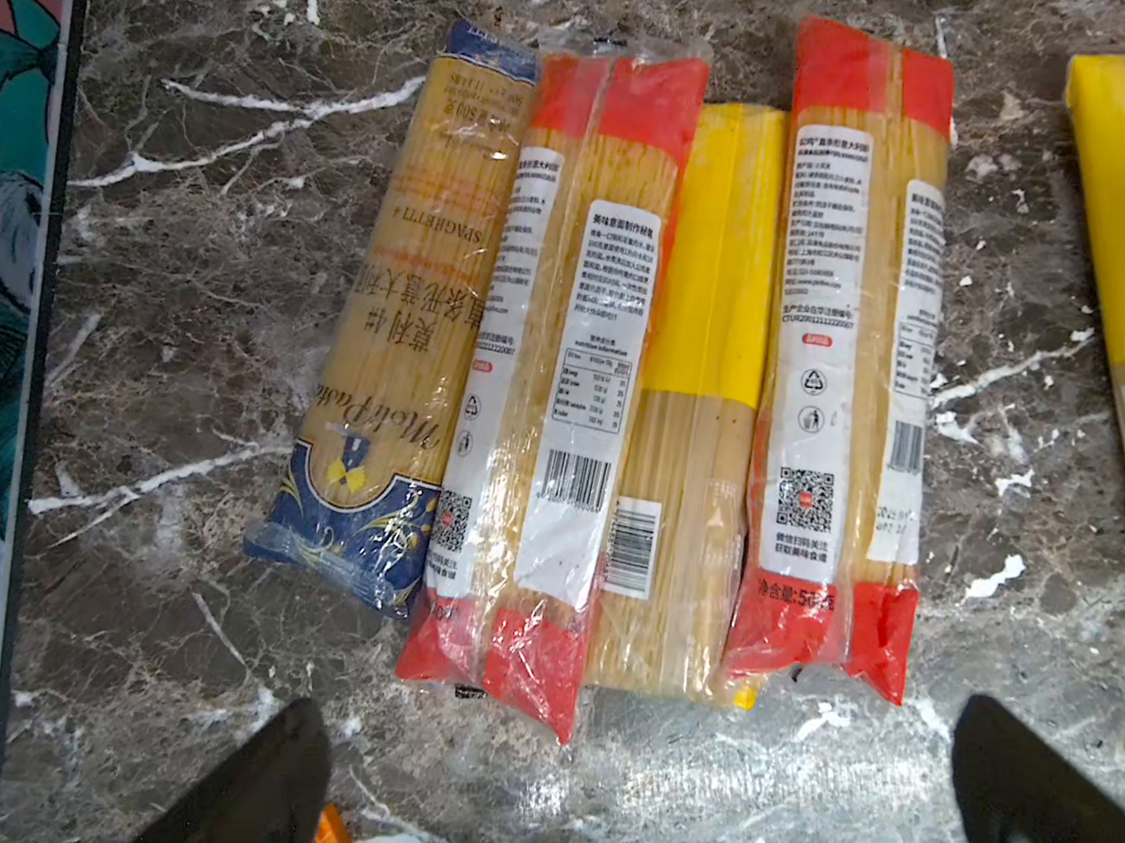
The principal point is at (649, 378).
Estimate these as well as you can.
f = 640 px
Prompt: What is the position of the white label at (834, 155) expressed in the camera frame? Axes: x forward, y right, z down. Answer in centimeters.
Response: (29.3, 9.0, -9.2)

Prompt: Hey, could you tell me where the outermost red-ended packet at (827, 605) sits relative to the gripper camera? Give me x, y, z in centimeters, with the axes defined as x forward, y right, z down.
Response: (25.8, 7.7, 9.0)

